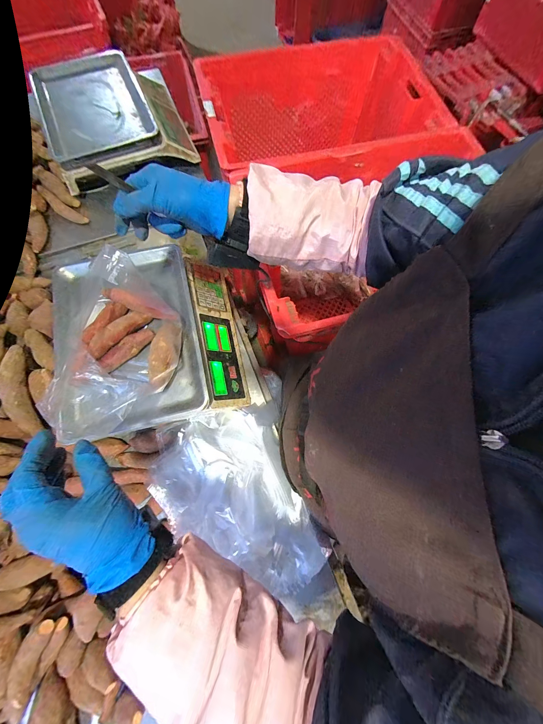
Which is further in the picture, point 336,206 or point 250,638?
point 336,206

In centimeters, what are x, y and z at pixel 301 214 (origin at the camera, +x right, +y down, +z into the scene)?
(3.4, -16.7, 28.2)

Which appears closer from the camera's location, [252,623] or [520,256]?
[520,256]

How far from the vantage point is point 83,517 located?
203mm

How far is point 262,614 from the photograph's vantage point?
8.53 inches

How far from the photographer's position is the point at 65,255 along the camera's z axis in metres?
0.584

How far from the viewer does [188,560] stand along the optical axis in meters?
0.214

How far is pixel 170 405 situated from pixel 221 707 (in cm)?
32.7

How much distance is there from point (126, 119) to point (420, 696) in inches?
37.60

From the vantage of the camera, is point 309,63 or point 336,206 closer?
point 336,206

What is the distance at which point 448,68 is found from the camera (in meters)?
1.116

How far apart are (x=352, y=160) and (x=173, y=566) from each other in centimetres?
82.3

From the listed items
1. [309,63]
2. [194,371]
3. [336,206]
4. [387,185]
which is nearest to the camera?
[387,185]

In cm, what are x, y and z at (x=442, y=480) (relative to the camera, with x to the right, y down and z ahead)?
(10.4, 7.2, 15.2)

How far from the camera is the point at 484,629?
120 millimetres

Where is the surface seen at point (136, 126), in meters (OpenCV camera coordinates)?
(-0.311, -0.543, 0.572)

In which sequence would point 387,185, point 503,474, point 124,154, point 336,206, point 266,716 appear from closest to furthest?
point 503,474
point 266,716
point 387,185
point 336,206
point 124,154

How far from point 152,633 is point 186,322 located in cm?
39.1

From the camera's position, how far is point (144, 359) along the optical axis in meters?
0.438

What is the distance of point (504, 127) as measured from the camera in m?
1.091

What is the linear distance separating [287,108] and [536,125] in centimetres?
120.4

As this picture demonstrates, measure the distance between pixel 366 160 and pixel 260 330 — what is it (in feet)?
2.235

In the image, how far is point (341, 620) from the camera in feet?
0.776
